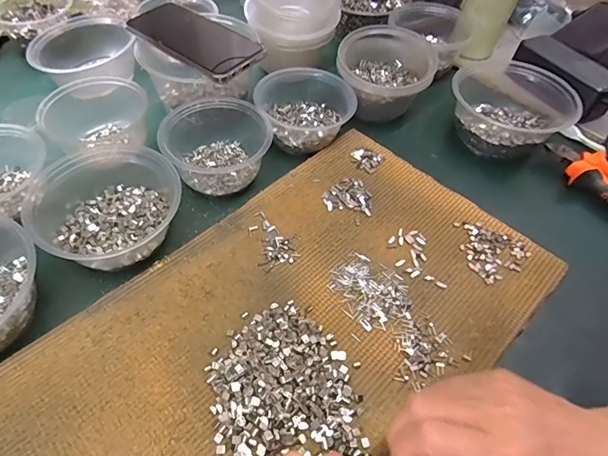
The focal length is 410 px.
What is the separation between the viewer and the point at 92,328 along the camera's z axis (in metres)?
0.333

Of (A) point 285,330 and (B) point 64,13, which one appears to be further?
(B) point 64,13

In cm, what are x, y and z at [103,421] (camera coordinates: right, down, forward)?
(-14.8, 14.2, 29.2)

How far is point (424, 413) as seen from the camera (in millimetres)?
245

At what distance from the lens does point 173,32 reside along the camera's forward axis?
0.608 m

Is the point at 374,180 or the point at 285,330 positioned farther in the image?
the point at 374,180

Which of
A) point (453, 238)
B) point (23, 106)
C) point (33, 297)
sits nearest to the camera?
point (33, 297)

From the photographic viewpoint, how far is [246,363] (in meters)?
0.315

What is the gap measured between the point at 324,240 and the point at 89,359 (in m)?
0.232

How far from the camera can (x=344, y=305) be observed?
365 millimetres

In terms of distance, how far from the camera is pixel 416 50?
53.1 centimetres

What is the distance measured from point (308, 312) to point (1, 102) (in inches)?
18.92

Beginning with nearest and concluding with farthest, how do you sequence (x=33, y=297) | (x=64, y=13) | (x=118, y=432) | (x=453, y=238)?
(x=118, y=432) < (x=33, y=297) < (x=453, y=238) < (x=64, y=13)

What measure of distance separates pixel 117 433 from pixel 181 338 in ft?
0.264

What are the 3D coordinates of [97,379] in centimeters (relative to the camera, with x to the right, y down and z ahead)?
(-16.1, 11.9, 30.9)

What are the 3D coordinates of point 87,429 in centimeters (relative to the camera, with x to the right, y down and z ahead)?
(-15.7, 14.6, 28.8)

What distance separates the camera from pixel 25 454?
10.77 inches

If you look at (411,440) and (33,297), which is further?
(33,297)

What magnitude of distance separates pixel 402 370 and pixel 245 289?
0.148 metres

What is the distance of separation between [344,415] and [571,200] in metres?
0.380

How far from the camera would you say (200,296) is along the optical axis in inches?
14.35

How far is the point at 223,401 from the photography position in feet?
0.982

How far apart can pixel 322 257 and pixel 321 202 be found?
0.068 metres
